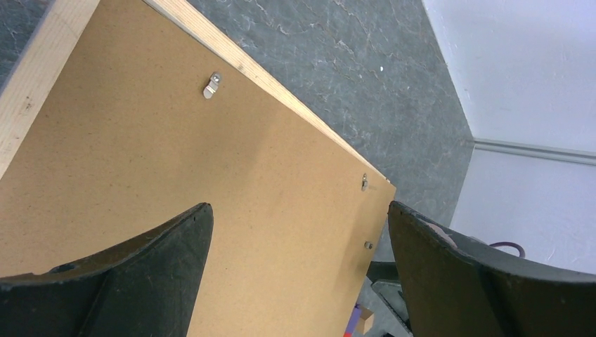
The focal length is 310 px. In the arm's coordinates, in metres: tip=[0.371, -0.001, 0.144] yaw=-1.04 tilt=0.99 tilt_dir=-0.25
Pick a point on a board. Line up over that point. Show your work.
Board: at (176, 161)
Spot straight below the gripper: (178, 166)
Gap right in the image ≈ -0.001 m
Gap up in the image ≈ 0.005 m
Image right, in the arm's axes = (cos(yaw), sin(yaw)) = (cos(-1.04), sin(-1.04)) = (0.506, -0.862)
Image up, in the arm's axes = (-sin(yaw), cos(yaw)) = (0.862, 0.506)
Move = gap right · image right + gap up · image up = -0.001 · (0.506, -0.862) + 0.005 · (0.862, 0.506) = (0.004, 0.003) m
Goal = tip + move = (0.371, -0.001) + (0.004, 0.003) = (0.375, 0.002) m
Length of the move = √(0.004² + 0.003²) = 0.005 m
Lined up already (within 0.02 m)? 0.005 < 0.02, so yes
